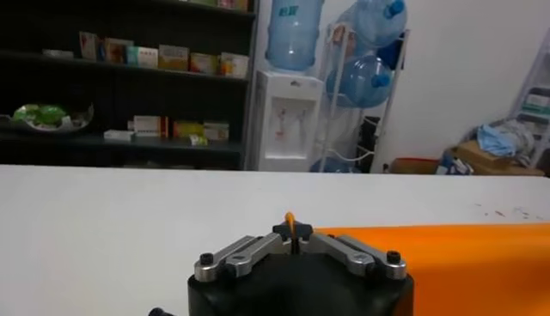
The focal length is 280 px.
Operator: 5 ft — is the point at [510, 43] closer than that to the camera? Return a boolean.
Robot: false
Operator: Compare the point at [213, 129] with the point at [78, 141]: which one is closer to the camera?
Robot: the point at [78, 141]
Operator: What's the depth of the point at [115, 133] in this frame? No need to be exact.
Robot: 5 ft
